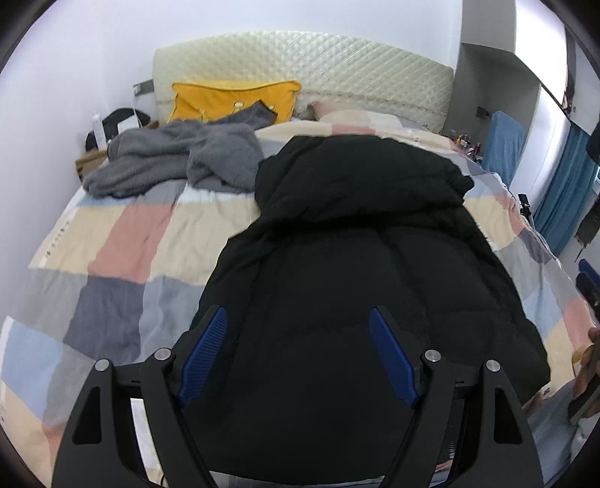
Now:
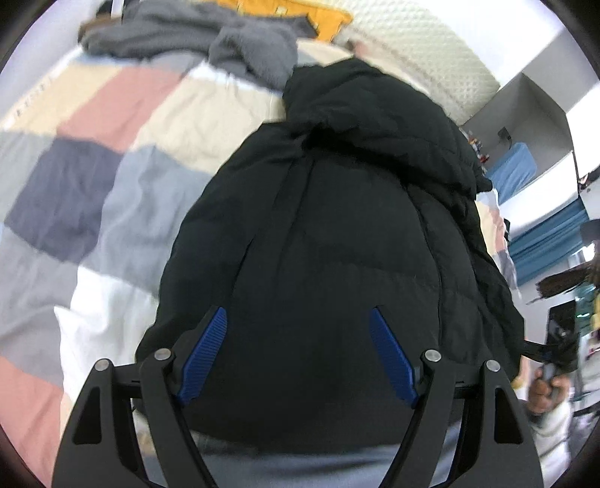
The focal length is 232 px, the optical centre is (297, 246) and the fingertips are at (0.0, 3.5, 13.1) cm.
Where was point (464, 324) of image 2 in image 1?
[467, 337]
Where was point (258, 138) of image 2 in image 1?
[227, 253]
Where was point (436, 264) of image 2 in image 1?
[417, 295]
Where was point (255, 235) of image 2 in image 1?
[240, 329]
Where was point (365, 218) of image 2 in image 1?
[331, 284]
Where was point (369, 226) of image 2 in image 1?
[335, 291]
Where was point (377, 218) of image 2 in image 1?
[343, 280]
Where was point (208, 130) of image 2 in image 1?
[203, 250]
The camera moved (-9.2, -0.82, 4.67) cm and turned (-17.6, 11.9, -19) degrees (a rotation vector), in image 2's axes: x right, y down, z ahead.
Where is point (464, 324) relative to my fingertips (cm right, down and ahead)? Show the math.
Match in image 1: (467, 337)
Lens distortion: too large to triangulate
Depth ~ 22.8 cm
Right of the camera ~ 21.7 cm
Down from the camera ~ 10.0 cm
Offset = (right, down, depth) - fingertips = (21.7, 10.0, 22.8) - (0.0, 3.5, 13.1) = (21.7, 6.5, 9.7) cm
Would the fingertips close on that exact spot? no
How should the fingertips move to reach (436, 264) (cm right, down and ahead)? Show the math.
Match in image 1: (417, 295)
Lens distortion: too large to triangulate
Depth ~ 24.8 cm
Right of the camera ~ 17.3 cm
Down from the camera ~ 2.2 cm
Offset = (right, down, depth) - fingertips = (17.3, 2.2, 24.8) - (0.0, 3.5, 13.1) = (17.3, -1.3, 11.7) cm
Would the fingertips close on that exact spot? no
